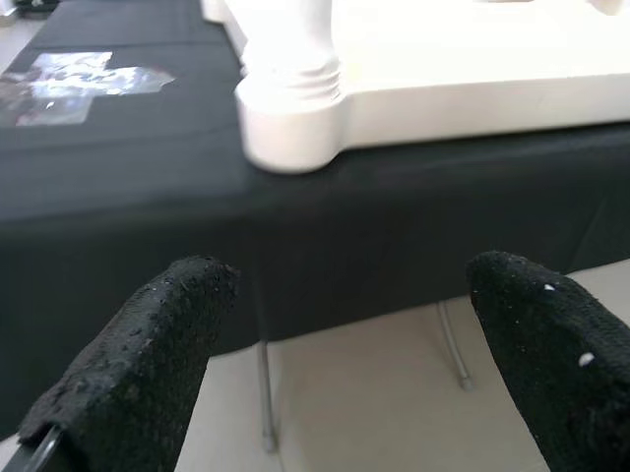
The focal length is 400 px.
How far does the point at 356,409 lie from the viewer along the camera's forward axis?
33.19 inches

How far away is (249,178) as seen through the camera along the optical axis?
0.199 metres

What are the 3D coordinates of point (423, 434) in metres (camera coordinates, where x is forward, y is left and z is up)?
(0.808, -0.214, -0.405)

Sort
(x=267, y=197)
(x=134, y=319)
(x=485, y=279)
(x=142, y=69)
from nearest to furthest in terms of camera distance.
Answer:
1. (x=134, y=319)
2. (x=485, y=279)
3. (x=267, y=197)
4. (x=142, y=69)

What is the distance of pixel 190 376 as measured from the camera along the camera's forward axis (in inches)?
2.89

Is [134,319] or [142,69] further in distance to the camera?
[142,69]

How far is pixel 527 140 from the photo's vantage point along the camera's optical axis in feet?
0.813

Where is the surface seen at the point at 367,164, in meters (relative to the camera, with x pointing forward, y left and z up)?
(0.213, -0.026, 0.038)

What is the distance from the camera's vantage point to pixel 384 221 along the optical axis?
0.689ft

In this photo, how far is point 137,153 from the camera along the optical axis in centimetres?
21.1

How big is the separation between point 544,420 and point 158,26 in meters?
0.450

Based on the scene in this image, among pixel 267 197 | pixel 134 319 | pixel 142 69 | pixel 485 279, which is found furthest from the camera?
pixel 142 69

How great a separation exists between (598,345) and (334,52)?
19.8cm

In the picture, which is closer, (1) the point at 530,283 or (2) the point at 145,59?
(1) the point at 530,283

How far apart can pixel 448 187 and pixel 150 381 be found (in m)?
0.186

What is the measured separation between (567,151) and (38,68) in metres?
0.372

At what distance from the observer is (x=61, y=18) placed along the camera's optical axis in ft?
1.296

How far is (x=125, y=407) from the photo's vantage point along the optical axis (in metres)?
0.055

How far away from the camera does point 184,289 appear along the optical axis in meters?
0.076

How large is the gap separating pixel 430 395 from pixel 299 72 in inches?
32.70

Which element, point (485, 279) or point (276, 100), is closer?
point (485, 279)

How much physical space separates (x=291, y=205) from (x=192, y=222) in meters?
0.046

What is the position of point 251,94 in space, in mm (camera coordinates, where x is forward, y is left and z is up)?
(209, 36, 75)
